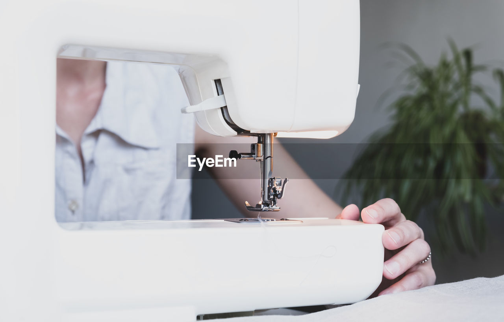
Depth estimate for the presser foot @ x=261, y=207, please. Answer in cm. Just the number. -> 50.9
